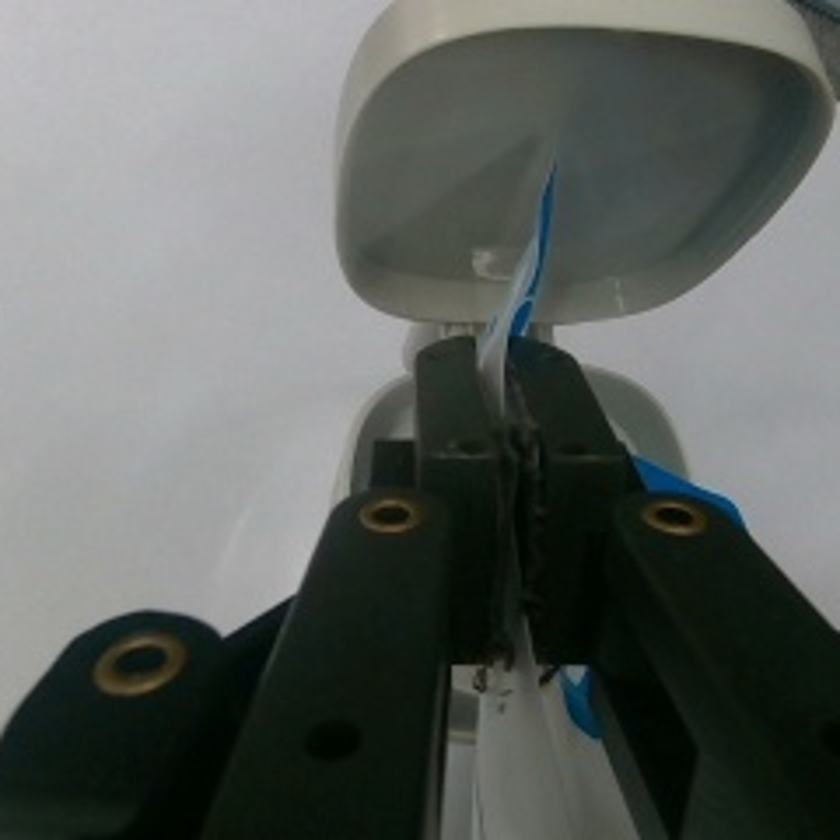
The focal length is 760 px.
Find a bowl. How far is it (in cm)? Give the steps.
Position in the image: (589, 159)
Edges: (337, 162), (813, 162)
Span in pixels = 813 - 337 = 476 px
Actual span ≈ 7.4 cm
Depth = focal length * actual span / span in pixels = 760 * 7.4 / 476 = 11.8 cm
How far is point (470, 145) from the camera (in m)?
0.117
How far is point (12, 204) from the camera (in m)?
0.262
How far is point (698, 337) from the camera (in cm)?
29.0
